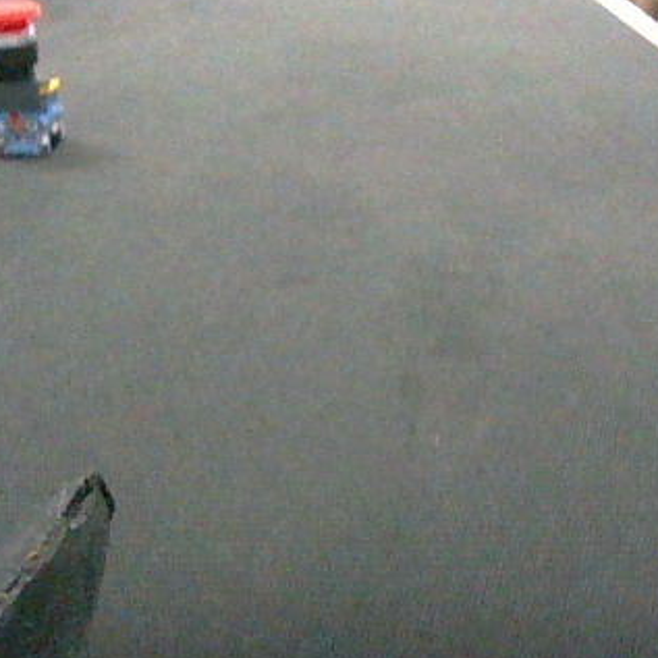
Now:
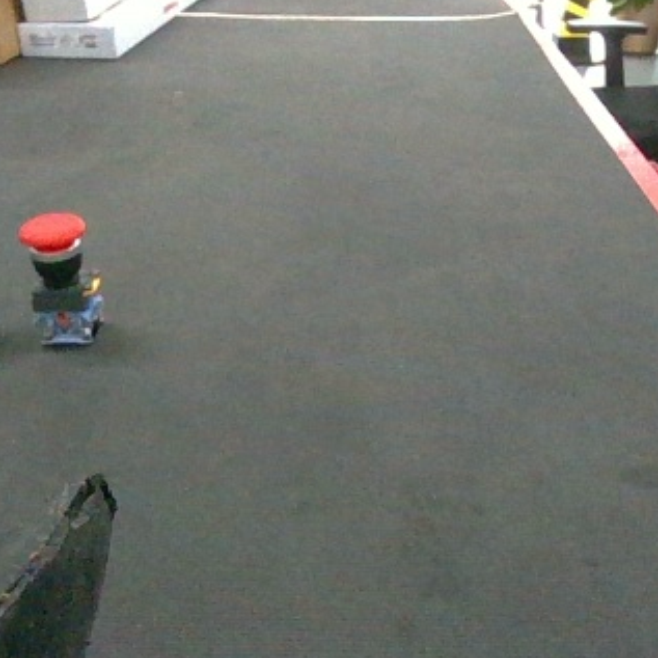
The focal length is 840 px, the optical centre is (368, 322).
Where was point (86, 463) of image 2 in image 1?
[34, 247]
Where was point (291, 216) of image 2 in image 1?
[280, 69]
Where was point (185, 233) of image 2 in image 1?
[163, 79]
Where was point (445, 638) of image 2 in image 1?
[460, 388]
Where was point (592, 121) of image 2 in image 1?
[605, 6]
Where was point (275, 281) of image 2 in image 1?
[260, 111]
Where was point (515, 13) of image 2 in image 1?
out of view
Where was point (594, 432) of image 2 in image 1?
[627, 222]
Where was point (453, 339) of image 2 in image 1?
[461, 154]
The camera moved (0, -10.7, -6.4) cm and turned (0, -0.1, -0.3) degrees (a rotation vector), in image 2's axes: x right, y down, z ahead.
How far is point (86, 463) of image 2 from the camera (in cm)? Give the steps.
Same point in image 1: (34, 247)
Lens distortion: small
Without the rotation = (34, 247) rotated by (0, 0.1, 0.3) degrees = (36, 245)
Disparity in y = 245 - 463 = -218 px
Pixels from centre = 245 - 322 = -77 px
Depth = (focal length * move down - pixels from centre * move ahead) / disparity = (840 * (-10.7) - (-77) * (-6.4)) / (-218) = (-8988 - 492.8) / (-218) = -9480.8 / (-218) = 43.5 cm
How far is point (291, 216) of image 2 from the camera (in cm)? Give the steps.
Same point in image 1: (280, 69)
Lens distortion: small
Without the rotation = (280, 69) rotated by (0, 0.1, 0.3) degrees = (283, 69)
Disparity in y = 69 - 216 = -147 px
Pixels from centre = 69 - 322 = -253 px
Depth = (focal length * move down - pixels from centre * move ahead) / disparity = (840 * (-10.7) - (-253) * (-6.4)) / (-147) = (-8988 - 1619.2) / (-147) = -10607.2 / (-147) = 72.2 cm
